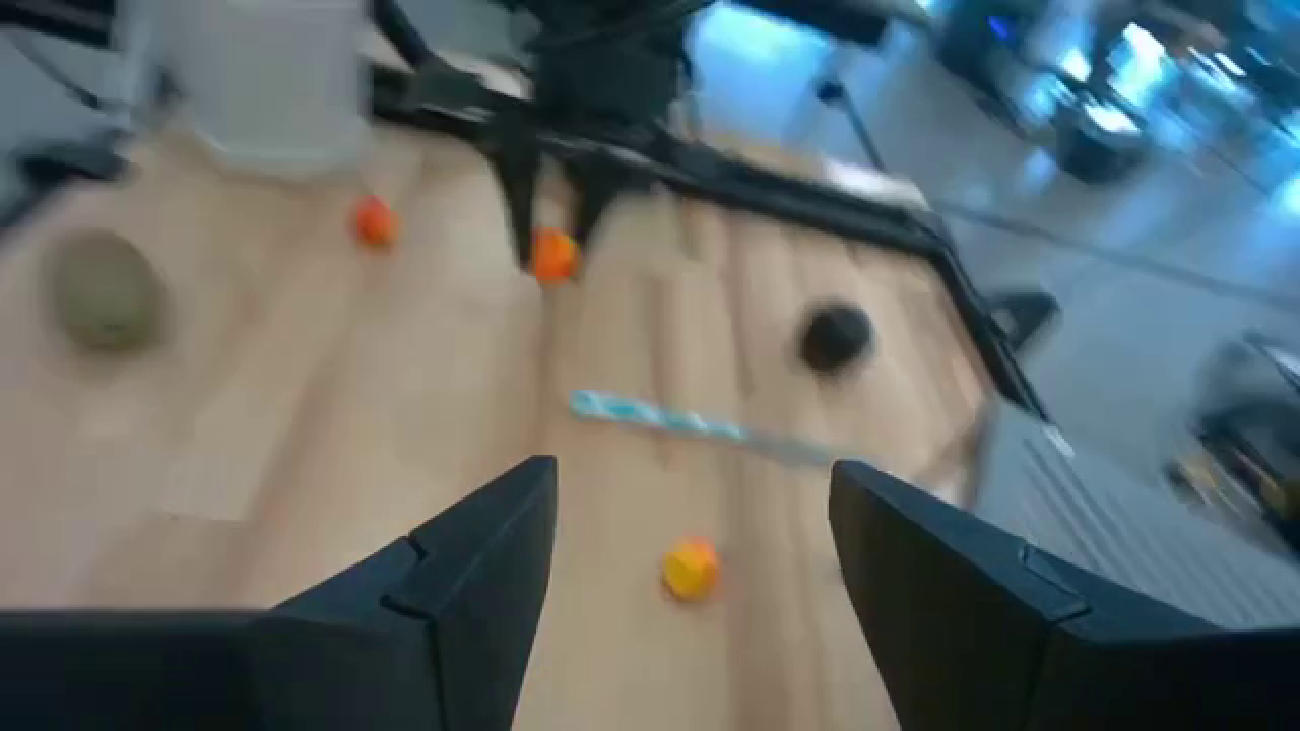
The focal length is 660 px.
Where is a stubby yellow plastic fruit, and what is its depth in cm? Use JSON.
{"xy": [693, 557], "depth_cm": 34.7}
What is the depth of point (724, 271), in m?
0.58
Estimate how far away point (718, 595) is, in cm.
36.5
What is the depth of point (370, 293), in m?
0.45
